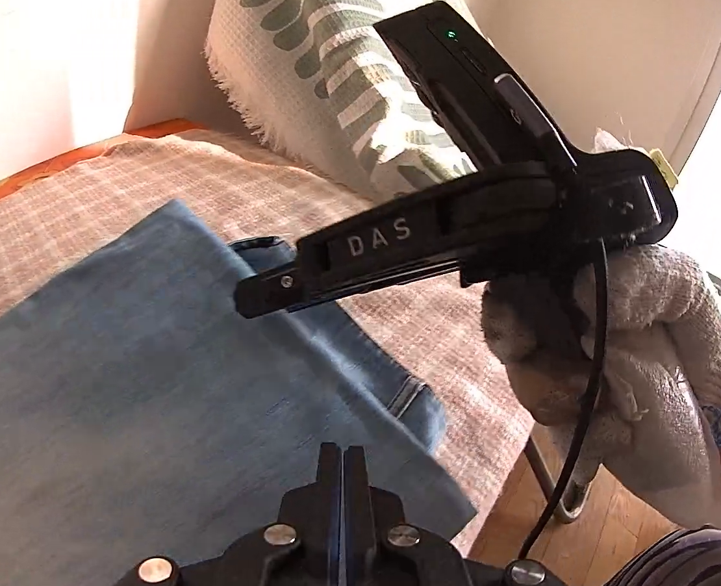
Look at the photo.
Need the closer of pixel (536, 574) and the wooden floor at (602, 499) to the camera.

pixel (536, 574)

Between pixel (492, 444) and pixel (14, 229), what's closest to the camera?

pixel (492, 444)

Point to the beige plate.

Not in the image.

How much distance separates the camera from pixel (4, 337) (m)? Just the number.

0.171

